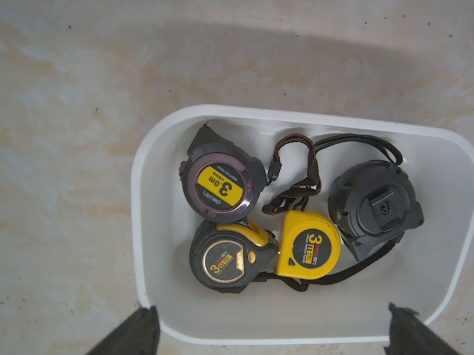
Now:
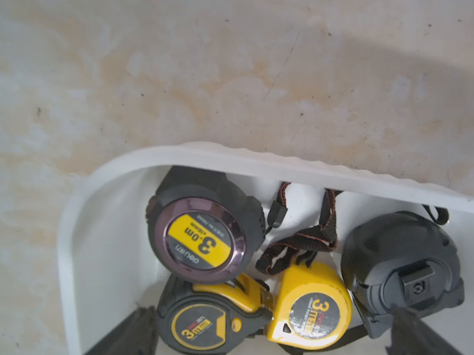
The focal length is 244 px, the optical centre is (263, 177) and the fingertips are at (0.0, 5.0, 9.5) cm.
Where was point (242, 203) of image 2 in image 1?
[248, 154]
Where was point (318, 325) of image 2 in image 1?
[315, 256]
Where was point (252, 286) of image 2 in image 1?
[261, 231]
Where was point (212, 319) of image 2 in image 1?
[233, 254]
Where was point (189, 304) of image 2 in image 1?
[215, 241]
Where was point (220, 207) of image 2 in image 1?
[233, 158]
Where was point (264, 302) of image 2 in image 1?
[271, 242]
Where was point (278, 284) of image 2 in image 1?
[281, 228]
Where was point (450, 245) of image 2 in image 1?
[402, 173]
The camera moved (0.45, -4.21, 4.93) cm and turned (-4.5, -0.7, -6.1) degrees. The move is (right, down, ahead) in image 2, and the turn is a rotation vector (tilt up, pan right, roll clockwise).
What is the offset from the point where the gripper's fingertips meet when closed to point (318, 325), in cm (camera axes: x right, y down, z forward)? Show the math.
Same point in image 1: (315, 256)
Lens distortion: small
With the camera's turn undone = (315, 256) rotated by (4.5, 0.7, 6.1) degrees = (309, 241)
Disparity in y = 241 - 325 = -84 px
Pixels from centre = 241 - 177 = 64 px
Depth = (focal length * move down - pixels from centre * move ahead) / disparity = (244 * (-4.21) - 64 * 4.93) / (-84) = (-1027.24 - 315.52) / (-84) = -1342.76 / (-84) = 16.0 cm
Right of the camera ≈ 3.6 cm
Down from the camera ≈ 9.0 cm
Offset = (right, down, depth) - fingertips = (3.6, 9.0, 16.0) - (0.0, 5.0, 9.5) = (3.6, 4.0, 6.5) cm
If I closed now, would that point be between the fingertips? no
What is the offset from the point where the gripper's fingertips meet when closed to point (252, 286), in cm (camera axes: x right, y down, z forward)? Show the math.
Same point in image 1: (261, 231)
Lens distortion: small
With the camera's turn undone = (261, 231) rotated by (4.5, 0.7, 6.1) degrees = (259, 211)
Disparity in y = 211 - 286 = -75 px
Pixels from centre = 211 - 177 = 34 px
Depth = (focal length * move down - pixels from centre * move ahead) / disparity = (244 * (-4.21) - 34 * 4.93) / (-75) = (-1027.24 - 167.62) / (-75) = -1194.86 / (-75) = 15.9 cm
Right of the camera ≈ -0.7 cm
Down from the camera ≈ 6.7 cm
Offset = (right, down, depth) - fingertips = (-0.7, 6.7, 15.9) - (0.0, 5.0, 9.5) = (-0.7, 1.7, 6.4) cm
If I closed now, would that point be between the fingertips? no
